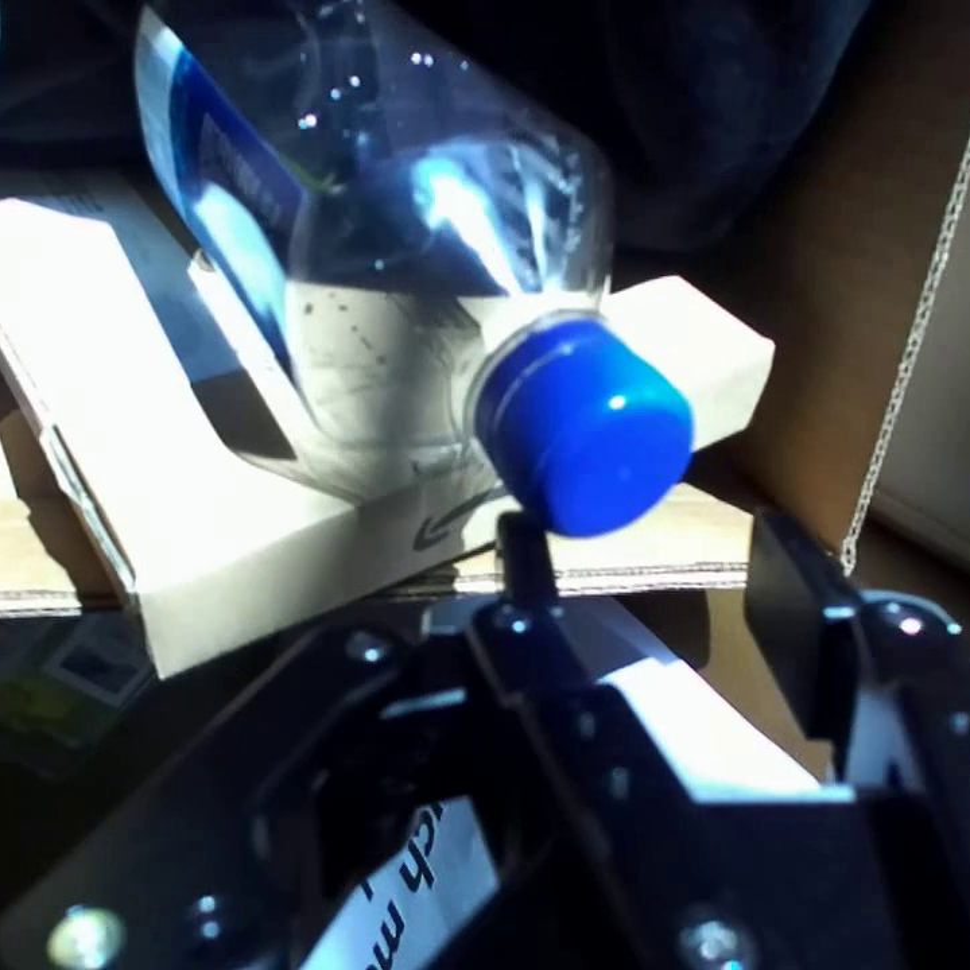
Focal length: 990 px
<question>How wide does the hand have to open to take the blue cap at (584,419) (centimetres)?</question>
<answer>About 3.3cm</answer>
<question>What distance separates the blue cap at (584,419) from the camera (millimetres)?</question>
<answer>About 143mm</answer>
